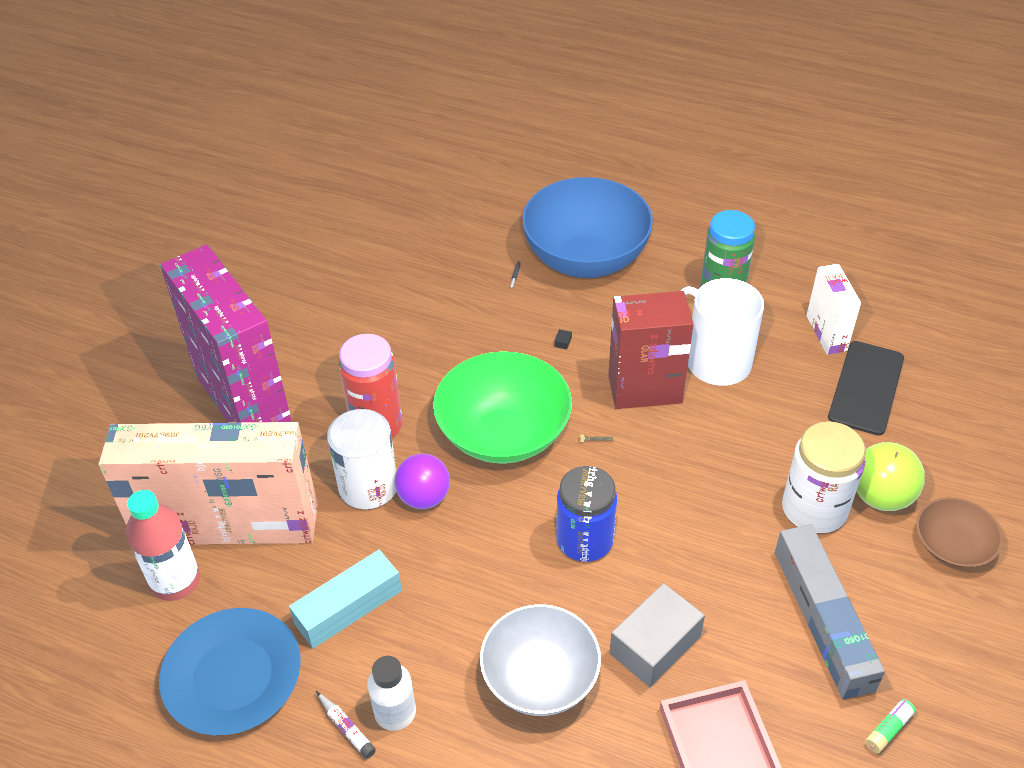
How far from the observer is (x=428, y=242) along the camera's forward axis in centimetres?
176.5

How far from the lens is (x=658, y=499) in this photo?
1.445 m

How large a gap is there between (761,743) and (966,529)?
0.386 meters

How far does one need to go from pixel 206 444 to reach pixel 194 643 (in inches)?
8.74

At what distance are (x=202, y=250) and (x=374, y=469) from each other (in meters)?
0.350

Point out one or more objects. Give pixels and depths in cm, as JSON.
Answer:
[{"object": "battery", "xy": [890, 726], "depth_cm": 122.6}, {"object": "jar", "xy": [824, 476], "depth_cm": 132.9}]

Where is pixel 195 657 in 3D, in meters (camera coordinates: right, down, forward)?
(-0.350, 0.303, 1.306)

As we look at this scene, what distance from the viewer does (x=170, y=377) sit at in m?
1.594

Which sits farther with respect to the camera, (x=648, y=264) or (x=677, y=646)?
(x=648, y=264)

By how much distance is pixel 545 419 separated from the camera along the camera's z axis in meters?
1.516

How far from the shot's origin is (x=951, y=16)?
2147 mm

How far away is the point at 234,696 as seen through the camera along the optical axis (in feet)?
4.190

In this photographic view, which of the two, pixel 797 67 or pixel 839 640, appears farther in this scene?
pixel 797 67

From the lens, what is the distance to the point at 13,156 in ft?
6.308

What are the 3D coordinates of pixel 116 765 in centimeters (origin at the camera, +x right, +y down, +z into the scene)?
(-41.3, 39.8, 123.2)

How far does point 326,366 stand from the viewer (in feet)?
5.255

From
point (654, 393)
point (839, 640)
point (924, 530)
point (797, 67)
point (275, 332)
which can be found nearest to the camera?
point (839, 640)

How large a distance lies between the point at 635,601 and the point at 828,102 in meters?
1.033
